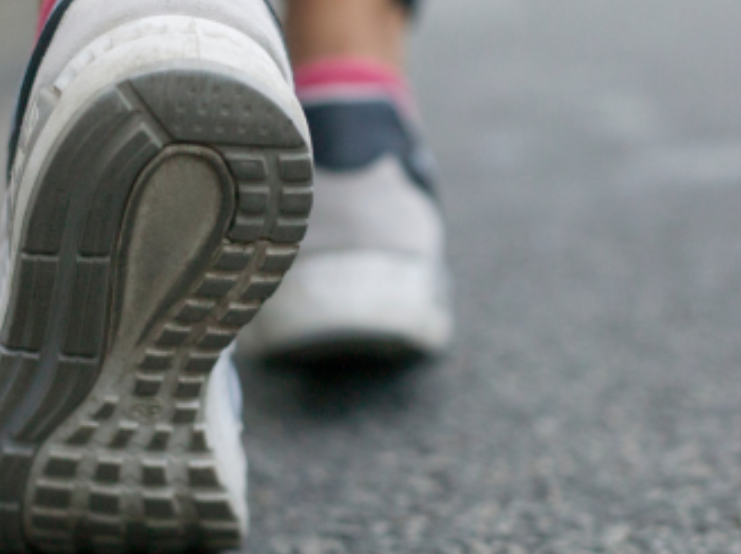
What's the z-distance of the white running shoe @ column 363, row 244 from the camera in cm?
87.6
